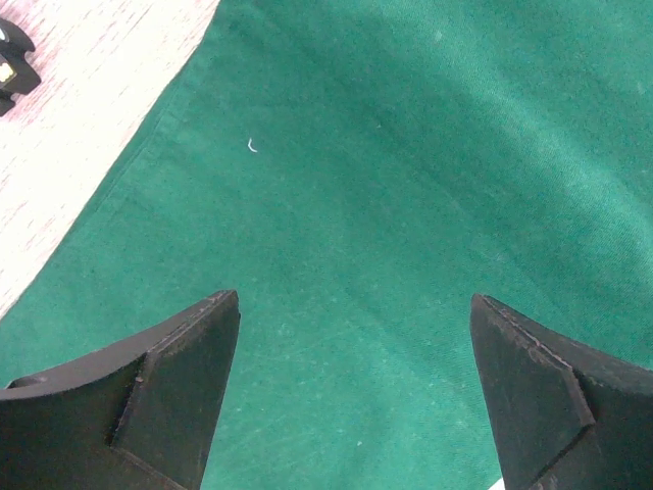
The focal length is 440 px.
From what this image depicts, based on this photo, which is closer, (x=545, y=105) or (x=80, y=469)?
(x=80, y=469)

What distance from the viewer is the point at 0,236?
0.288 meters

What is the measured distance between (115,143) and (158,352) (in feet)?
0.701

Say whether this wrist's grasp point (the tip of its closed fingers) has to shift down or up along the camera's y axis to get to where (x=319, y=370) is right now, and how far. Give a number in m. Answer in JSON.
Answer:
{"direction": "down", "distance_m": 0.056}

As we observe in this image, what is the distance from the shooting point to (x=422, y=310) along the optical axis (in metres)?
0.241

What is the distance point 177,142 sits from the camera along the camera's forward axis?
26.1cm

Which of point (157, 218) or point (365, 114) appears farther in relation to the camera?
point (157, 218)

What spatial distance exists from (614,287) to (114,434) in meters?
0.193

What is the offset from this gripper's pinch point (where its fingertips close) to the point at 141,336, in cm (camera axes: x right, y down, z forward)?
(-5.2, 0.2, -4.4)

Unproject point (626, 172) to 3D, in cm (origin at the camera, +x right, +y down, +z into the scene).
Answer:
(12.1, -3.0, 16.8)

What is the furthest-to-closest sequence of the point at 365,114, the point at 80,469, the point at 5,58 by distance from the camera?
1. the point at 5,58
2. the point at 365,114
3. the point at 80,469

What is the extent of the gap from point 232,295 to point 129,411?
6.8 cm

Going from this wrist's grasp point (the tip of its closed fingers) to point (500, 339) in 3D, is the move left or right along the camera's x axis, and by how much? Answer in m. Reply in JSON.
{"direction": "right", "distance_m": 0.037}

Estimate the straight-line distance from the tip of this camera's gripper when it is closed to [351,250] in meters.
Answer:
0.095

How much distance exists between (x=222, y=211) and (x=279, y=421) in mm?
132

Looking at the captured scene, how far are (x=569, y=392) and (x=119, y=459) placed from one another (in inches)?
3.17

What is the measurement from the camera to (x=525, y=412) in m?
0.096

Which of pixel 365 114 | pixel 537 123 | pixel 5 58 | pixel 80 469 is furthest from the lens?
pixel 5 58

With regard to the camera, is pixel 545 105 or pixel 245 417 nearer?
pixel 545 105

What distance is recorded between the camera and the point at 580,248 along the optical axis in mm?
181

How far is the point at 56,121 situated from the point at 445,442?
302 millimetres

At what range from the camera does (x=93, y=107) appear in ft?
0.878

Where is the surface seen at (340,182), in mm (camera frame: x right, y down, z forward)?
(8, -33, 234)

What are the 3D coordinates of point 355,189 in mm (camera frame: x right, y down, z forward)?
(16, -29, 230)

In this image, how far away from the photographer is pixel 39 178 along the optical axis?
279 mm

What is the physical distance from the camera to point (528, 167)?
173 mm

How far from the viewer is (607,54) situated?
188 millimetres
